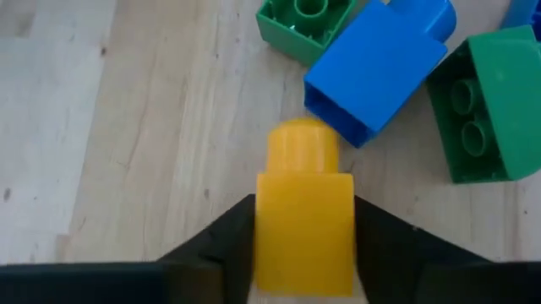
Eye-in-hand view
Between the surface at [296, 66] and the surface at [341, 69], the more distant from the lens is the surface at [296, 66].
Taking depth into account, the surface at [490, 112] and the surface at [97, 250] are 16.9 cm apart.
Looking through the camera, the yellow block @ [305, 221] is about 9.0 cm away.
